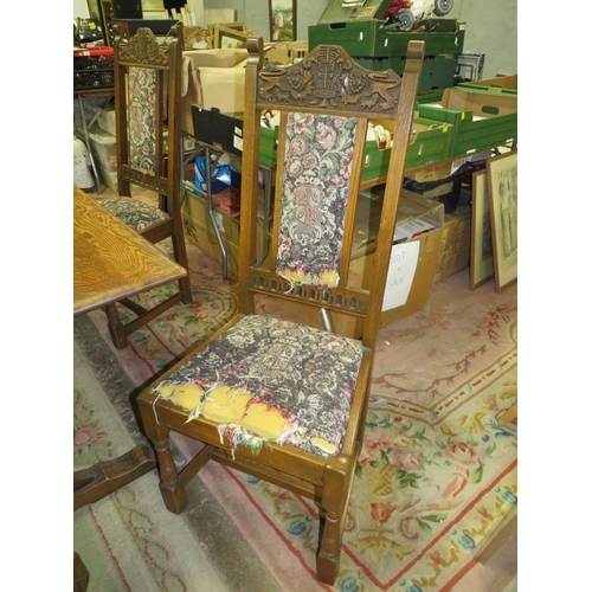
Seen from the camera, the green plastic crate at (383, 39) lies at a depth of 195 cm.
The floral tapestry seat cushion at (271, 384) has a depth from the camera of 126 cm.
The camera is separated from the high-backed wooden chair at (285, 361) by 131 cm.
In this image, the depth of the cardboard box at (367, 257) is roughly 188 cm.
